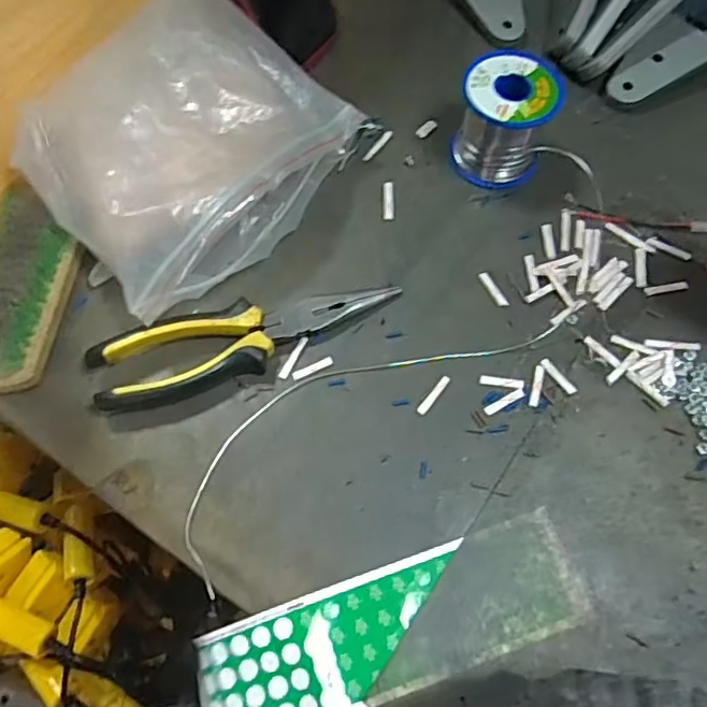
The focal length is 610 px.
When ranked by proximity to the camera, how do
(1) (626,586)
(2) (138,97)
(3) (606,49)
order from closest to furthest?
1. (1) (626,586)
2. (2) (138,97)
3. (3) (606,49)

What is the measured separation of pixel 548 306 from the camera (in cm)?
40.6

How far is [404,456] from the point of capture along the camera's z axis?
0.36 metres

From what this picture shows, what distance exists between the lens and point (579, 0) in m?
0.48

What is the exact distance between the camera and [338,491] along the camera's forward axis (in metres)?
0.35

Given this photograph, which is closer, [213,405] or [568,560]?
[568,560]

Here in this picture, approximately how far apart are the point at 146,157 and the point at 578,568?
1.120 feet

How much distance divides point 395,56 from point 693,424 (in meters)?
0.36

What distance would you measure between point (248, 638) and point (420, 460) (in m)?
0.14

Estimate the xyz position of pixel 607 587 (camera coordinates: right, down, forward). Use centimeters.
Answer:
(13.8, 12.7, 33.2)

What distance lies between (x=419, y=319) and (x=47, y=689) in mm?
556

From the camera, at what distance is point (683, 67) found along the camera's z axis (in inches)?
18.93

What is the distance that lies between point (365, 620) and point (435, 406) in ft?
0.42

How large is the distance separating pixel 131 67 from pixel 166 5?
50mm

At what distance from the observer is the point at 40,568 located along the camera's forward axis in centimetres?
69.8

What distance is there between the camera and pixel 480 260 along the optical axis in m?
0.42

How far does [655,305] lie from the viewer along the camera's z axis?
0.40m

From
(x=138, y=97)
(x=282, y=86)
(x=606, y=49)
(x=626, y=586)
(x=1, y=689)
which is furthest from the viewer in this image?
(x=1, y=689)

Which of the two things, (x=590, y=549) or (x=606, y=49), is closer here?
(x=590, y=549)

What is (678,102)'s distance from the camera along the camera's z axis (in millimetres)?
481

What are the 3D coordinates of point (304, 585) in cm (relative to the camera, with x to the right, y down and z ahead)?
(-2.7, 12.6, 33.2)

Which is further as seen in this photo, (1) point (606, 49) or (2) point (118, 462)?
(1) point (606, 49)

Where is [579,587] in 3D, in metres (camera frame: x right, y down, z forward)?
(0.123, 0.127, 0.332)
